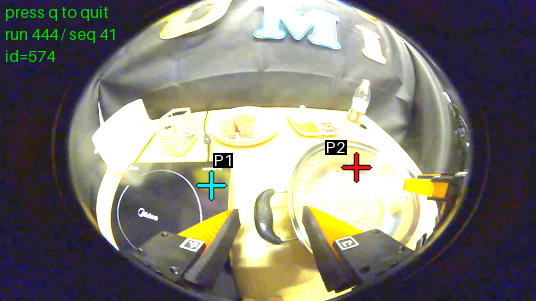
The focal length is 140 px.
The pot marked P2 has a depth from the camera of 26.8 cm.
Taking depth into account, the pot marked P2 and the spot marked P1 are 31.3 cm apart.
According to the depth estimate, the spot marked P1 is 20.0 cm from the camera.
